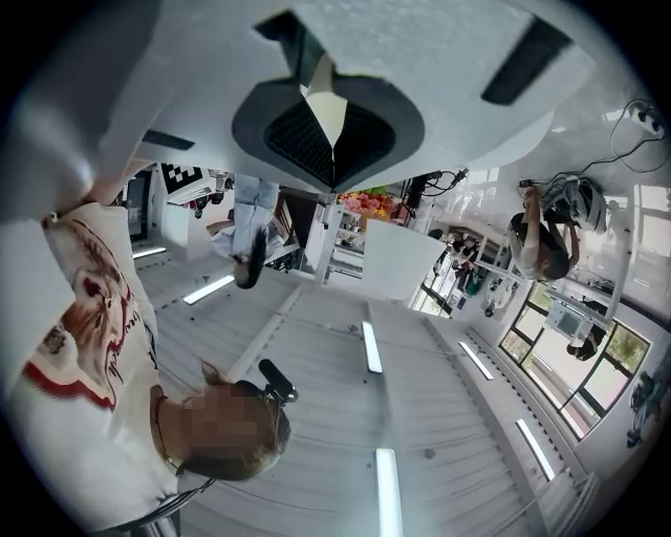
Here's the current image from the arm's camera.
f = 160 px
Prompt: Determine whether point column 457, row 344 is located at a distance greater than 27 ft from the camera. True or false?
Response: False

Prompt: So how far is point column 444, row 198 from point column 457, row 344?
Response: Looks like 12.0 ft.

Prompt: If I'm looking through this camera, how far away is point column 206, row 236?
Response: About 12.7 ft from the camera.

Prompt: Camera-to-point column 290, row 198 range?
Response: Close to 18.1 ft.

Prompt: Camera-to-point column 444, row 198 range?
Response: 7.0 ft.

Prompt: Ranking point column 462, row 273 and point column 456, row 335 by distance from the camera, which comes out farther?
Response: Point column 462, row 273.

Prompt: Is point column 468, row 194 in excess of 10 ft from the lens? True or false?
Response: False

